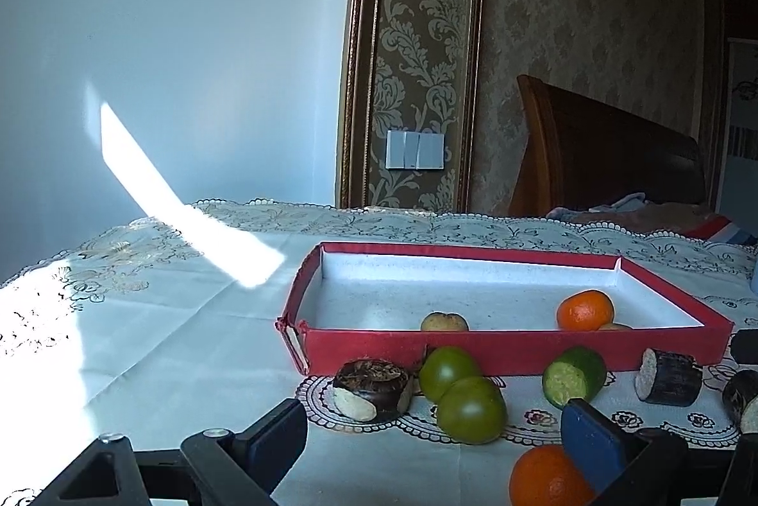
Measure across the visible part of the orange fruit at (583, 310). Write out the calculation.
Actual size ≈ 4.2 cm
Edge pixels: (557, 310), (614, 310)
Size in the image = 614 - 557 = 57 px
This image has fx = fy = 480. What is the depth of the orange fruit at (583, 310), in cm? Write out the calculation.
Distance = focal length · actual size / size in the image = 480 · 4.2 / 57 = 35.4 cm
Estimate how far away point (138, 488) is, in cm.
6.7
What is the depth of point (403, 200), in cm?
113.1
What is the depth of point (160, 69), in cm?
73.7
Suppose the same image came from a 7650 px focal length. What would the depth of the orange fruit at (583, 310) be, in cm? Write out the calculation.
Distance = focal length · actual size / size in the image = 7650 · 4.2 / 57 = 563.7 cm
